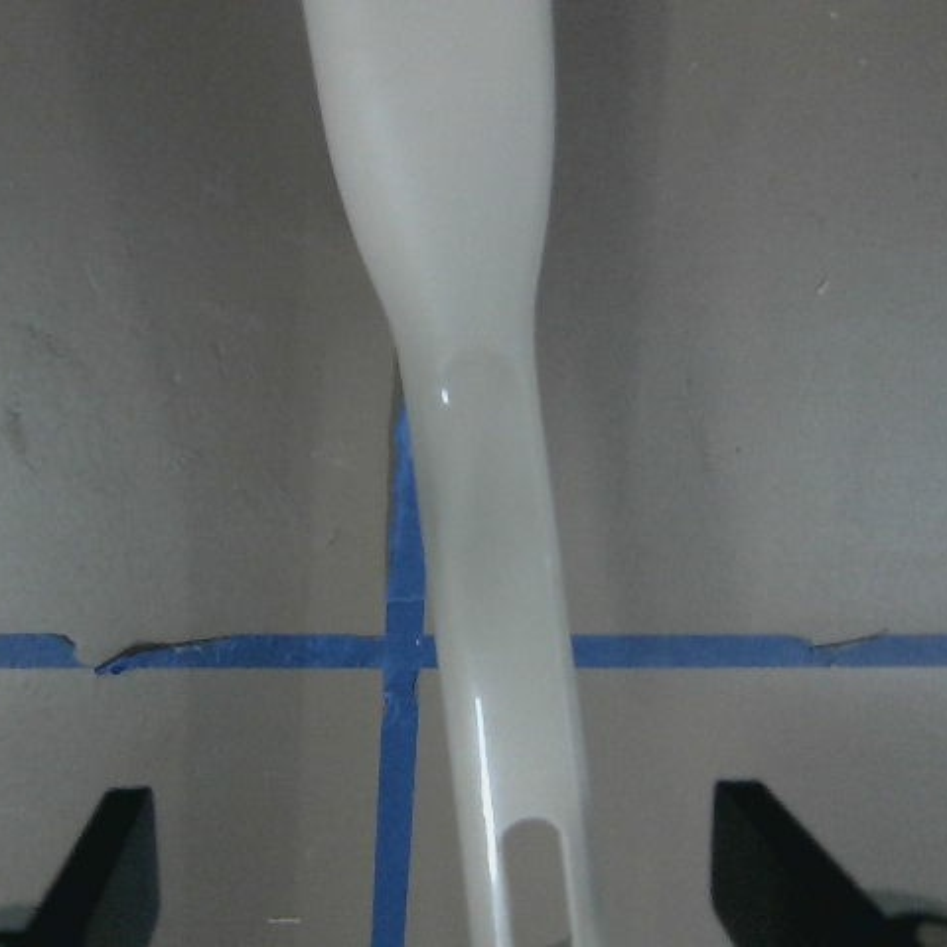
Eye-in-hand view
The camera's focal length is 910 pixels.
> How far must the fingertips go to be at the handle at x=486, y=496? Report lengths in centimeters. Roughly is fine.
The fingertips are 6 cm from the handle at x=486, y=496.
